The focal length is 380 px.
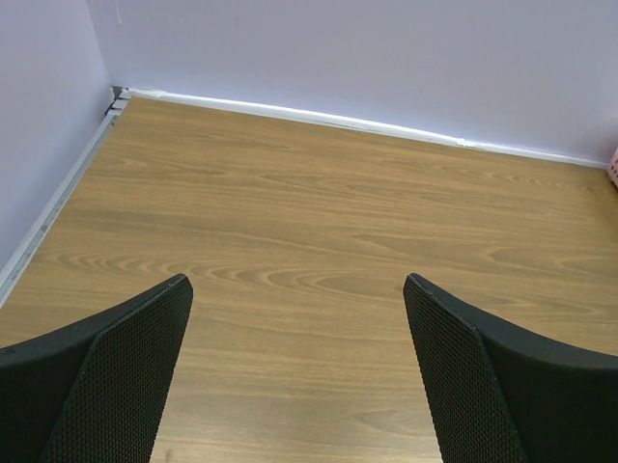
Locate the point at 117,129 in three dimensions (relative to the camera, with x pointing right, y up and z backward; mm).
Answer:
(-287, 157, -555)

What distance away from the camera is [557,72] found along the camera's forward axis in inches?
22.94

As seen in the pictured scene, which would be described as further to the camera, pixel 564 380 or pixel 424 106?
pixel 424 106

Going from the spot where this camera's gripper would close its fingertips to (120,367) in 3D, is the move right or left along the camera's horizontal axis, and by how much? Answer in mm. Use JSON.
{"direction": "left", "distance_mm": 42}

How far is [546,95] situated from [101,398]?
0.730 metres

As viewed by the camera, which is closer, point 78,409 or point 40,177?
point 78,409

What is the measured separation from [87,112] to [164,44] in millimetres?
158

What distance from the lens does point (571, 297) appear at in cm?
48.5

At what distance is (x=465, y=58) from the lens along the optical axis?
57.4 centimetres

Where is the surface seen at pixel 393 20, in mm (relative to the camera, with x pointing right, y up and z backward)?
(118, 310, -539)

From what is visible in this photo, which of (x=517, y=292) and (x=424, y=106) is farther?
(x=424, y=106)

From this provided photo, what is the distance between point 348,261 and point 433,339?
0.350 m

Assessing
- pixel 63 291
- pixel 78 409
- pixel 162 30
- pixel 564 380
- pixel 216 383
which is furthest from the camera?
pixel 162 30

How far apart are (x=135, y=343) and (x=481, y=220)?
53.9 centimetres

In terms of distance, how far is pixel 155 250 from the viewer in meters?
0.436

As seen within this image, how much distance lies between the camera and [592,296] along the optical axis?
0.491 m

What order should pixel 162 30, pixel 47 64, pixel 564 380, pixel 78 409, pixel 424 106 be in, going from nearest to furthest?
1. pixel 564 380
2. pixel 78 409
3. pixel 47 64
4. pixel 162 30
5. pixel 424 106

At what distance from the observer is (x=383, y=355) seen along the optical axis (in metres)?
0.397

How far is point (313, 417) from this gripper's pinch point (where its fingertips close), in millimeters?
249

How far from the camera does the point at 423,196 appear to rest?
0.563 m

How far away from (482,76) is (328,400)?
1.760ft

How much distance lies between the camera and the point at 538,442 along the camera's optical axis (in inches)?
2.58

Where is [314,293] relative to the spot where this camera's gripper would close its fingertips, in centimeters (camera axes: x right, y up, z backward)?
(1.0, -4.7, -28.2)

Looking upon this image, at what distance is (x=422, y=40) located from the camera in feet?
1.829

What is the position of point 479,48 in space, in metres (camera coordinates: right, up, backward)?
(0.252, 0.282, -0.562)

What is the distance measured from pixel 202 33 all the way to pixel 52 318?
444 mm

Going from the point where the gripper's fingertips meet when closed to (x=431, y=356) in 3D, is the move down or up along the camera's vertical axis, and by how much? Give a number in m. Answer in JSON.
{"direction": "down", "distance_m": 0.020}
